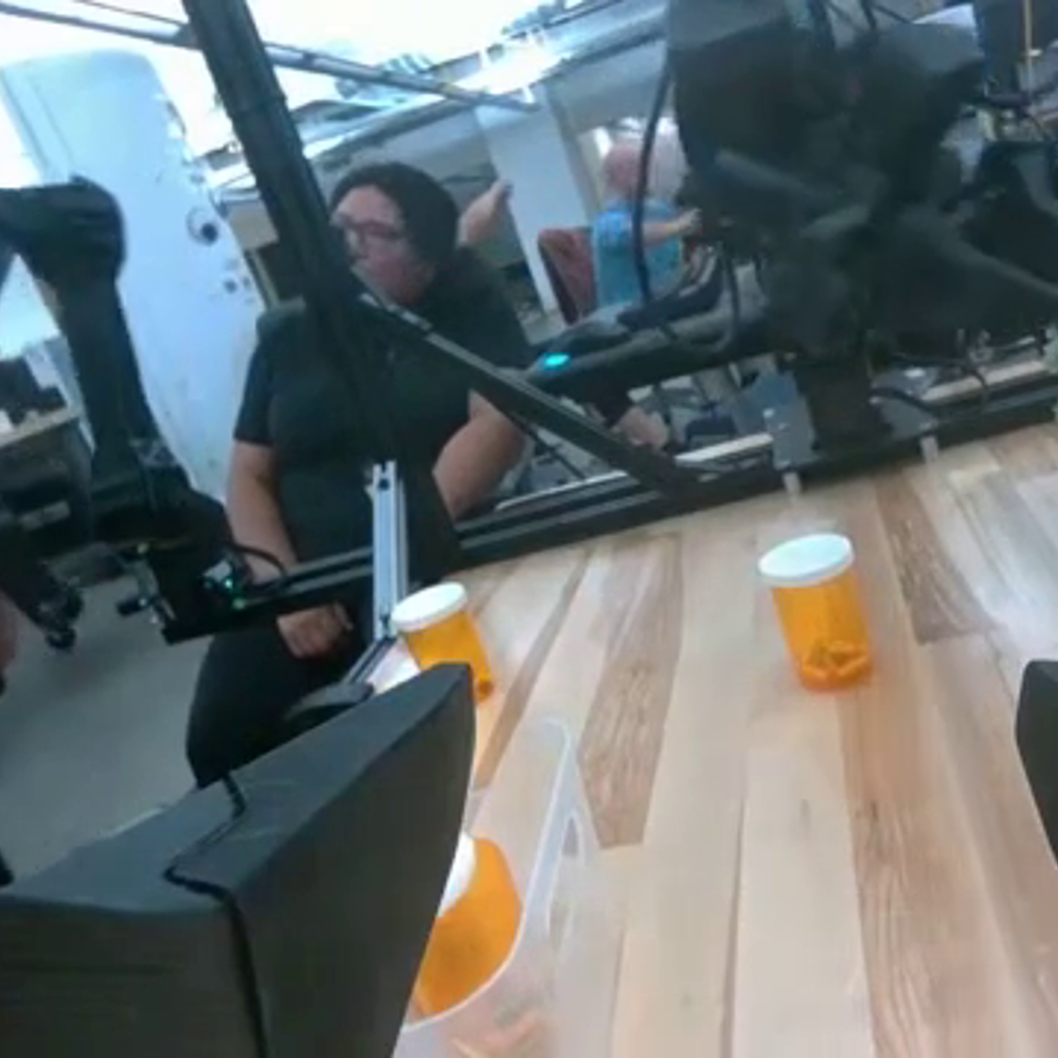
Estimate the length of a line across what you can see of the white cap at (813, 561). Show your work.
Real size ≈ 4.4 cm
Opposite edges: (762, 561), (850, 561)
Size in pixels = 850 - 762 = 88 px
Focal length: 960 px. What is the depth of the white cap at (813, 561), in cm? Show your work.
Depth = focal length · real size / size in pixels = 960 · 4.4 / 88 = 48.0 cm
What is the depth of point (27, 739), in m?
3.292
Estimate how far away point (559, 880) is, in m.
0.395
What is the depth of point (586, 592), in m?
0.684
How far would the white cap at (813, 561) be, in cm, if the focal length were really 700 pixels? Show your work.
Depth = focal length · real size / size in pixels = 700 · 4.4 / 88 = 35.0 cm
